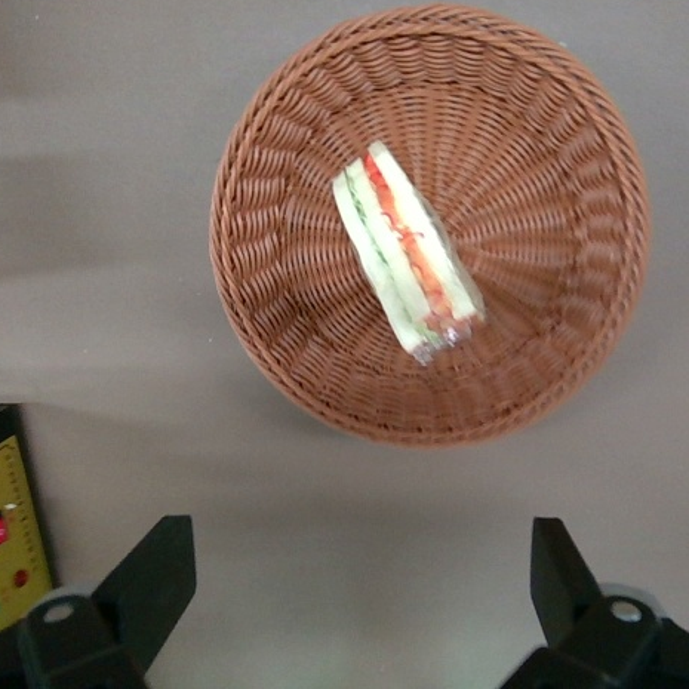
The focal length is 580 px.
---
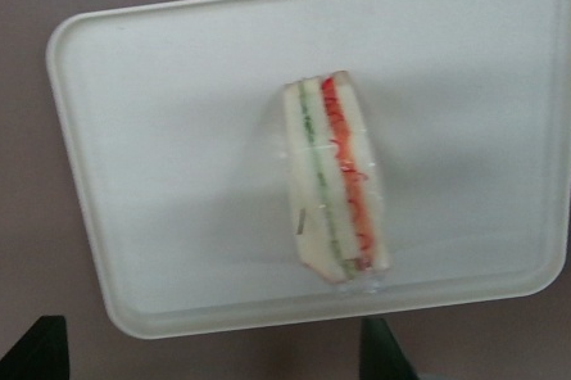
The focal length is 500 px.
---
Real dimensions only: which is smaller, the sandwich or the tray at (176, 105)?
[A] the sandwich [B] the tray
[A] the sandwich
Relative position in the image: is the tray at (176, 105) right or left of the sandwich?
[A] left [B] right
[A] left
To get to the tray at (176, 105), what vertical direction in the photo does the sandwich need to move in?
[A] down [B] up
[B] up
